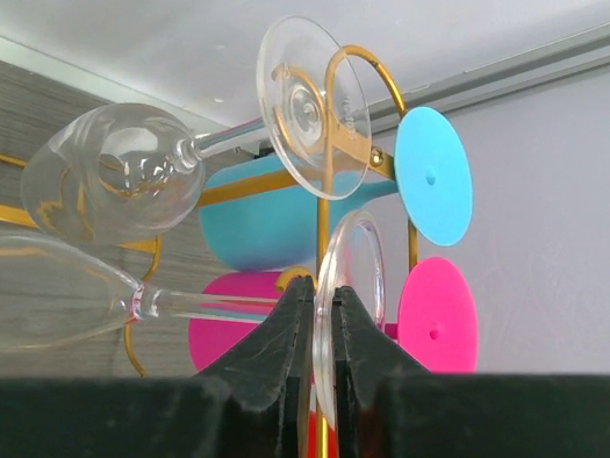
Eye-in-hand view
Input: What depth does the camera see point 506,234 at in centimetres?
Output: ~47.3 centimetres
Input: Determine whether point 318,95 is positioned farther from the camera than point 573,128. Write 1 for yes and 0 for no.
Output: 0
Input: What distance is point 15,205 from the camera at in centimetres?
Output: ~43.0 centimetres
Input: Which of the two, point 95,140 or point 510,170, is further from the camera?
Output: point 510,170
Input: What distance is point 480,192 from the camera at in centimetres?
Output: ~49.6 centimetres
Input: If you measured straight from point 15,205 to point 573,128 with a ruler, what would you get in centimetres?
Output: ~49.3 centimetres
